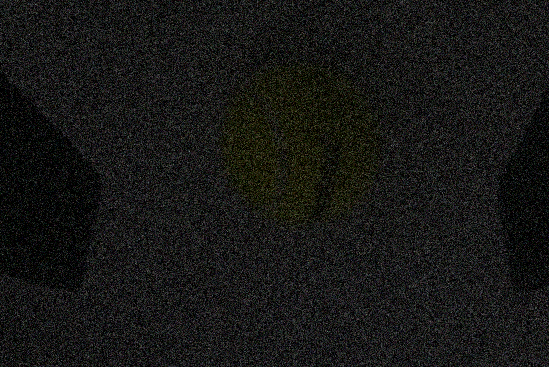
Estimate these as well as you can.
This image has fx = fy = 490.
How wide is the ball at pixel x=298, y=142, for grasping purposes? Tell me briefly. Approximately 6.2 cm.
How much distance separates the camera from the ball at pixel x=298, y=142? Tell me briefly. Looks like 17.8 cm.
